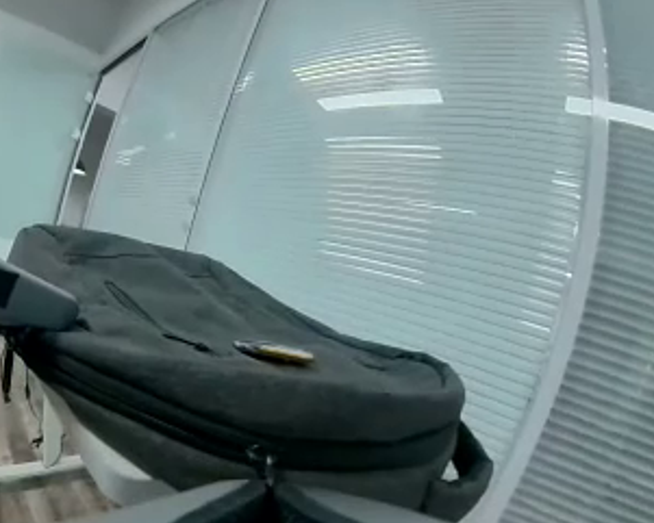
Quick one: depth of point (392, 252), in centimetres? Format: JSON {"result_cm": 75.4}
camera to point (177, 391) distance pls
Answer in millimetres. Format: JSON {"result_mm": 111}
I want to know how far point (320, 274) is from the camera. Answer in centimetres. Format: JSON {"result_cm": 83.3}
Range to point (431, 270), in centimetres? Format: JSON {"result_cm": 70.2}
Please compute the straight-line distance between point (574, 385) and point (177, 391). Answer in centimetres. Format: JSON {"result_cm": 66.6}
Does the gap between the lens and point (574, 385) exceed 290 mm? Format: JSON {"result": true}
